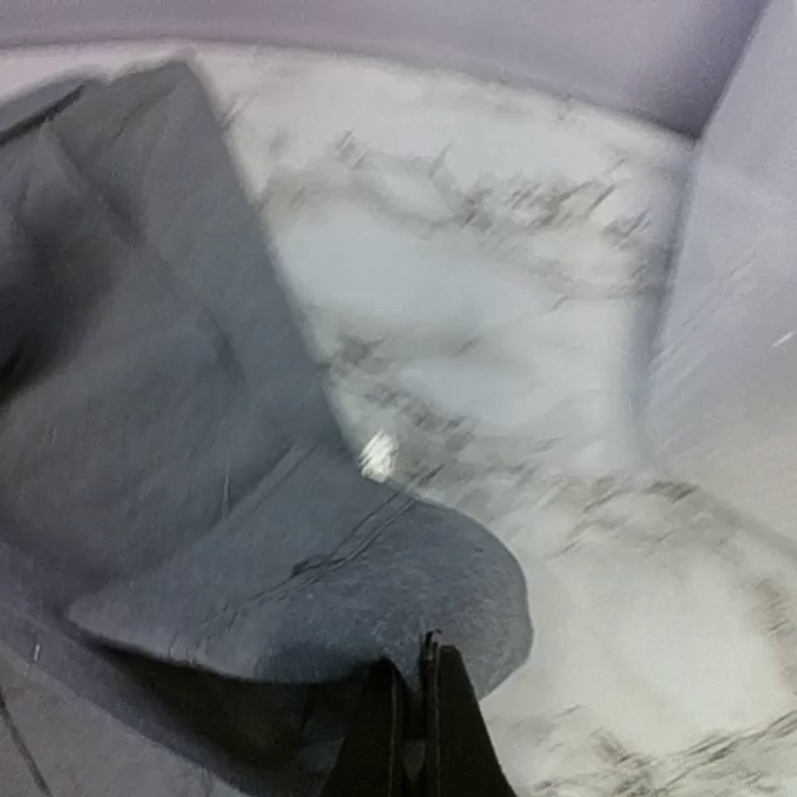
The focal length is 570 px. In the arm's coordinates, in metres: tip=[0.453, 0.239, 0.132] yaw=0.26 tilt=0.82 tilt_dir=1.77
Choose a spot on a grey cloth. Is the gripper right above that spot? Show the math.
Grey cloth: pixel (115, 560)
Where the gripper would land: (376, 642)
Gap right in the picture ~ -0.089 m
Gap up in the picture ~ 0.026 m
Picture right, in the arm's axes = (cos(yaw), sin(yaw)) = (cos(0.26), sin(0.26)) = (0.966, 0.257)
Picture up, in the arm's axes = (-sin(yaw), cos(yaw)) = (-0.257, 0.966)
Move = gap right * picture right + gap up * picture up = -0.089 * (0.966, 0.257) + 0.026 * (-0.257, 0.966) = (-0.093, 0.002) m
Target = tip + move = (0.453, 0.239) + (-0.093, 0.002) = (0.360, 0.241) m
Length of the move = sqrt((-0.093)**2 + 0.002**2) = 0.093 m
Lined up (within 0.02 m)? 0.093 >= 0.02, so no
